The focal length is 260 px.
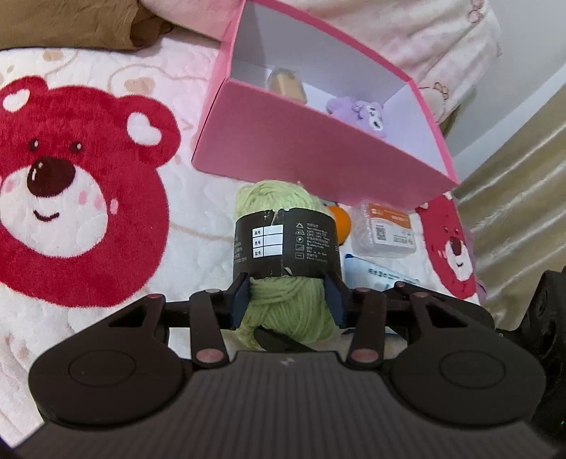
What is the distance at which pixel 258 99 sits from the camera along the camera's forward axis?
0.520ft

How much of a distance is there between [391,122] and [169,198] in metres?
0.354

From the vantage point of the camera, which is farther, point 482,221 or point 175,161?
point 482,221

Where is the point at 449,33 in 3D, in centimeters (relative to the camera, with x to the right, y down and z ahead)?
(27.9, -32.3, 30.2)

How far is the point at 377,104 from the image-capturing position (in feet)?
1.285

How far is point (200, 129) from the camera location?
0.206 m

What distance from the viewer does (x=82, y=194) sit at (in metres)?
0.164

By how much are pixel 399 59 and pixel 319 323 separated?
41.3cm

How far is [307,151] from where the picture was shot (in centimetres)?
21.3

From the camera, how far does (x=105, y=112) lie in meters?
0.196

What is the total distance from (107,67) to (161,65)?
6.8 cm

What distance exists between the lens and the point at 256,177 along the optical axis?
9.77 inches

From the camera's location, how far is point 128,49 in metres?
0.231

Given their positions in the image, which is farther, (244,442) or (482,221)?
(482,221)

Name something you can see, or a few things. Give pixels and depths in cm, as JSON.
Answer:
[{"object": "purple plush toy", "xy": [357, 113], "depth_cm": 34.8}, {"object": "pink box", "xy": [283, 141], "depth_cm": 20.0}]

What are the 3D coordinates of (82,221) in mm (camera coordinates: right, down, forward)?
(-156, 0, 158)

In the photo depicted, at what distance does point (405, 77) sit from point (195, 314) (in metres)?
0.431
